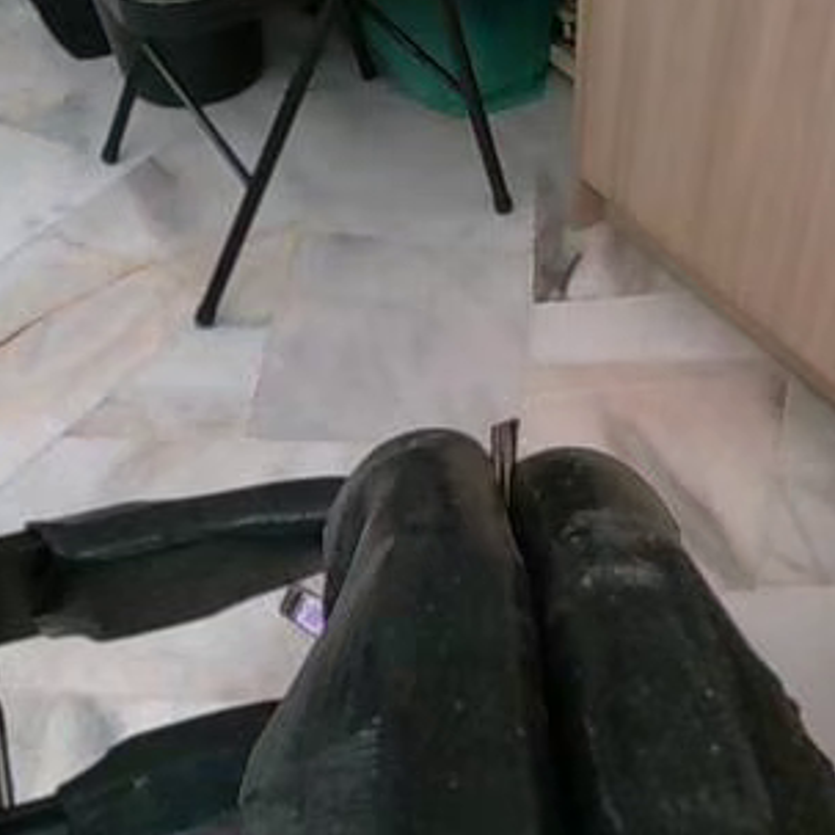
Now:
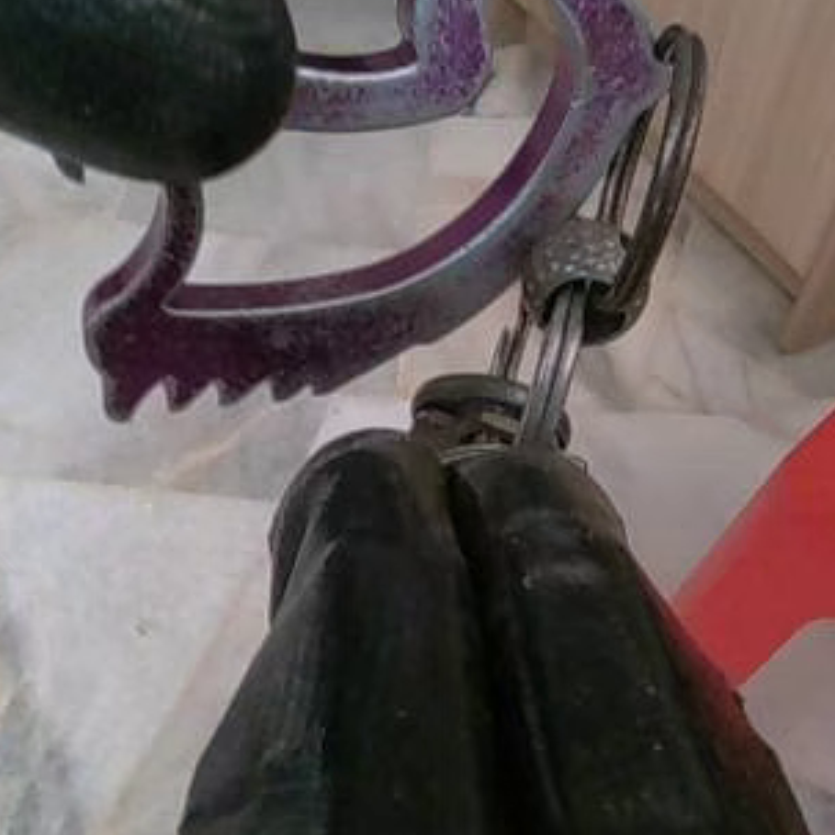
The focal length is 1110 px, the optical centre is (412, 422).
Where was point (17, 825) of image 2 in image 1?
out of view
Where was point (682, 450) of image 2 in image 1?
[807, 625]
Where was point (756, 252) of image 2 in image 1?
out of view
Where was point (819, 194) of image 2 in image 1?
out of view
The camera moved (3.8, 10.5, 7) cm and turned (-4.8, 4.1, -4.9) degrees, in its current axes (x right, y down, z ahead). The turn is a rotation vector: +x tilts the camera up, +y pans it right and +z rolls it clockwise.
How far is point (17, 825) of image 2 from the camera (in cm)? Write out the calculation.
In image 1: out of view, so can't triangulate
Depth by eye: about 78.1 cm
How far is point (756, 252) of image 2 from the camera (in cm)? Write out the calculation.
In image 1: out of view, so can't triangulate
Depth by eye: about 108.6 cm
